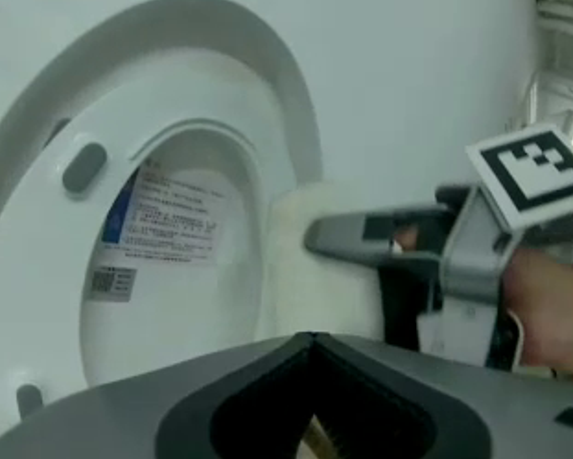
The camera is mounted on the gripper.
<question>hey which is further back, point (535, 345) or point (334, 107)</question>
<answer>point (334, 107)</answer>
<question>hey which is further back, point (338, 85) or point (435, 63)</question>
<answer>point (435, 63)</answer>
<question>hey which is further back, point (502, 26) or point (264, 35)</question>
<answer>point (502, 26)</answer>
<question>How far away does point (236, 83) sit from the point where this was shot (centimetres)? Digits only.</question>
<answer>29.0</answer>
<question>I want to know how far point (338, 85) is from point (502, 26). Measure in centimetres. Digits only.</question>
<answer>115.8</answer>
<question>what is distance between point (236, 83) and point (264, 35)
Measure in centimetres. Digits only.</question>
<answer>6.2</answer>
